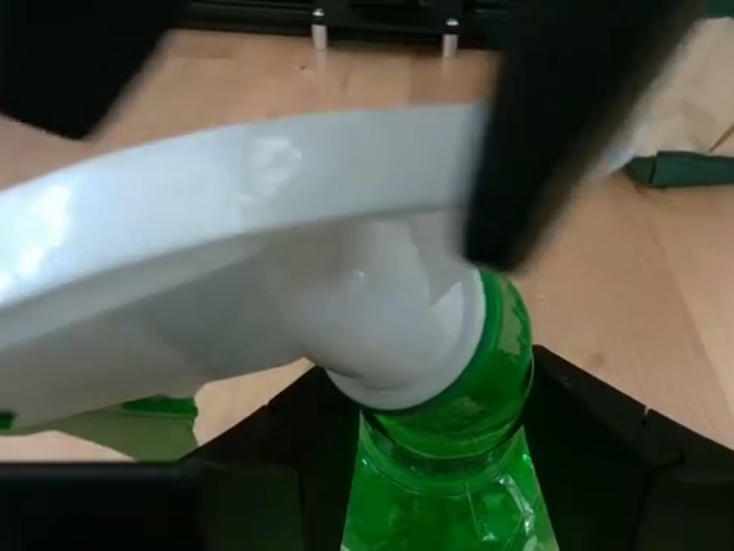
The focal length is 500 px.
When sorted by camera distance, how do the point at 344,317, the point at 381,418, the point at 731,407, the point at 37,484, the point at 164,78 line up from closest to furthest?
the point at 37,484, the point at 344,317, the point at 381,418, the point at 731,407, the point at 164,78

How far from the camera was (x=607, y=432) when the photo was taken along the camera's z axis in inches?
2.58

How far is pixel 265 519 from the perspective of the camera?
0.048 meters

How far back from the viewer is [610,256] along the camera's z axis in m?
0.229

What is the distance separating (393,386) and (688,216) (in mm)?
243

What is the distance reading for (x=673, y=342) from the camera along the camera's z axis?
0.198 meters

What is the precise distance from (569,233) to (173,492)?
0.236 meters

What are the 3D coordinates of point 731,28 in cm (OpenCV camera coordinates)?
(17.2, -11.6, 22.2)

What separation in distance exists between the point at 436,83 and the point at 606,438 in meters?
0.308

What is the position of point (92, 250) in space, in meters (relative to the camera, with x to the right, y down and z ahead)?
(-0.026, -0.002, 0.047)

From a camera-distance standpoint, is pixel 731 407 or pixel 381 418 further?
pixel 731 407

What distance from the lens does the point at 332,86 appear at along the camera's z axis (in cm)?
33.0

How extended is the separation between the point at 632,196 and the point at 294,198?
0.261 metres

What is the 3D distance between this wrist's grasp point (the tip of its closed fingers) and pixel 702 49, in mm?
233

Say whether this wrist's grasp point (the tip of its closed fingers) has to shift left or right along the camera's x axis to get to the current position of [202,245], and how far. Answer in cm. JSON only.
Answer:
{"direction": "left", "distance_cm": 3.1}

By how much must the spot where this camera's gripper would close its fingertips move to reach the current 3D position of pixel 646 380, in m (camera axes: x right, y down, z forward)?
(0.093, 0.021, 0.078)

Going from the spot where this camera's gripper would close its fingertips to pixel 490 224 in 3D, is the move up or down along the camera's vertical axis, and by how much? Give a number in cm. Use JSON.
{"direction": "up", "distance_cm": 2.5}

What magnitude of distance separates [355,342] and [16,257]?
0.037 meters

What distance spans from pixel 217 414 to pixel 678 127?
27.0 cm

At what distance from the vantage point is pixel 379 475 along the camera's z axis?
0.316 ft

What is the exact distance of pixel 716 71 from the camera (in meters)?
0.240

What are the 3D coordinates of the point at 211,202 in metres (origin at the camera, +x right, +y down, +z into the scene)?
(-0.015, -0.007, 0.047)

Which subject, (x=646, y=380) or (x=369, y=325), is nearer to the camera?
(x=369, y=325)

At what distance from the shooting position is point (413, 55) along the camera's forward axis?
0.359 meters

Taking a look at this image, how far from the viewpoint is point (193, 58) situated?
354mm

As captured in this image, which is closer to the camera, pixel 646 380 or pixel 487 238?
pixel 487 238

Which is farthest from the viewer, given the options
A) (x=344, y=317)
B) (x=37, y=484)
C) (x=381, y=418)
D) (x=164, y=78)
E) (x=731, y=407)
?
(x=164, y=78)
